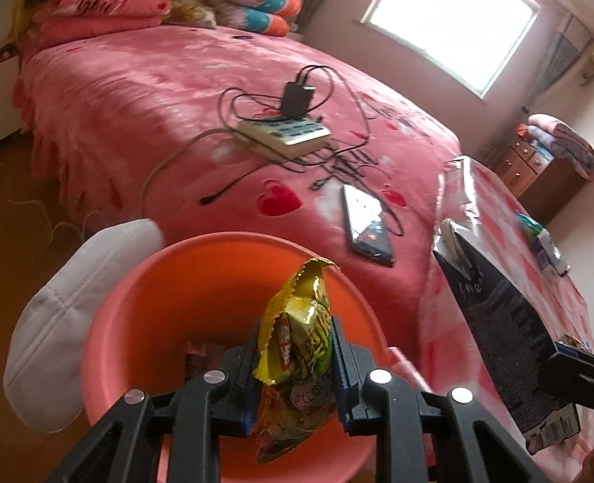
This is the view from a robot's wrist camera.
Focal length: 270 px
Q: Which of the two, the crinkly yellow foil snack wrapper at (x=298, y=344) or the smooth orange plastic bin at (x=135, y=322), is further from the camera?
A: Comparing the smooth orange plastic bin at (x=135, y=322) and the crinkly yellow foil snack wrapper at (x=298, y=344), the more distant object is the smooth orange plastic bin.
Q: What's the extra depth of the spot at (x=496, y=75) beyond the spot at (x=133, y=87)?
A: The distance from the camera to the spot at (x=496, y=75) minus the distance to the spot at (x=133, y=87) comes out to 49.5 inches.
Q: Depth reading at the spot at (x=97, y=186)?
A: Relative to the camera, the spot at (x=97, y=186) sits at a depth of 15.3 inches.
Q: How far are the smooth orange plastic bin at (x=135, y=322) and the crinkly yellow foil snack wrapper at (x=298, y=344) from each other?
A: The real-world distance between the smooth orange plastic bin at (x=135, y=322) and the crinkly yellow foil snack wrapper at (x=298, y=344) is approximately 5.2 inches.
Q: How far away does the spot at (x=448, y=132) sit from the point where this was shot?
A: From the lens, the spot at (x=448, y=132) is about 51.8 inches away.
Q: Depth reading at the spot at (x=216, y=415)?
A: From where the picture was taken, the spot at (x=216, y=415) is about 2.4 inches away.
Q: What's the camera depth reading for the spot at (x=235, y=419)?
A: The camera is separated from the spot at (x=235, y=419) by 2.4 inches.
